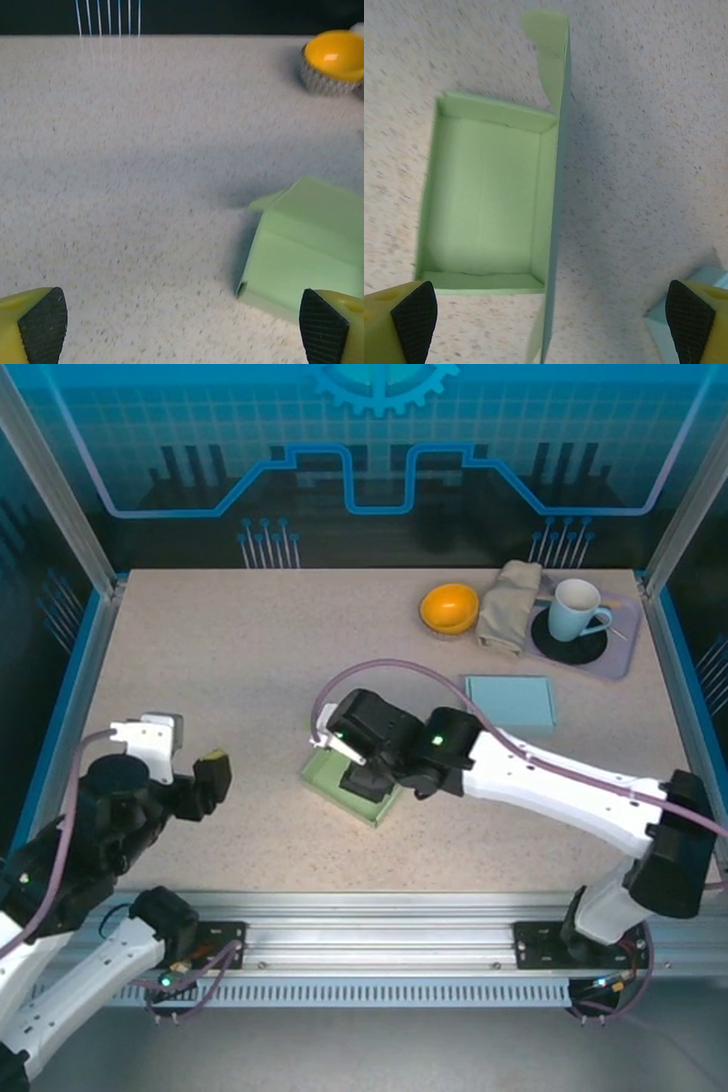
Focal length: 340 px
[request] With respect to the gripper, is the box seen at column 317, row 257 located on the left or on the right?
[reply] Right
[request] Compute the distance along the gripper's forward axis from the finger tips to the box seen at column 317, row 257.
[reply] Around 26.0 centimetres
